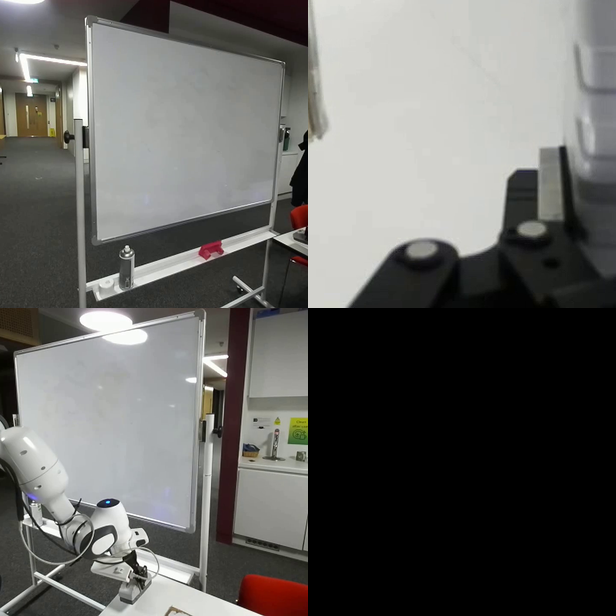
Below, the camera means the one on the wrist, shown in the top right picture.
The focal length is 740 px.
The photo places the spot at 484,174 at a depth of 10.0 inches.
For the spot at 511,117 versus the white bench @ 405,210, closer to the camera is the spot at 511,117.
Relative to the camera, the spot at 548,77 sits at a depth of 8.8 inches.
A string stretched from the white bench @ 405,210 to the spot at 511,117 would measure 2.4 inches.
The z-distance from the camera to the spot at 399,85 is 9.5 inches.
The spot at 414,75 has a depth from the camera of 9.3 inches.
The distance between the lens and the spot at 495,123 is 9.5 inches.
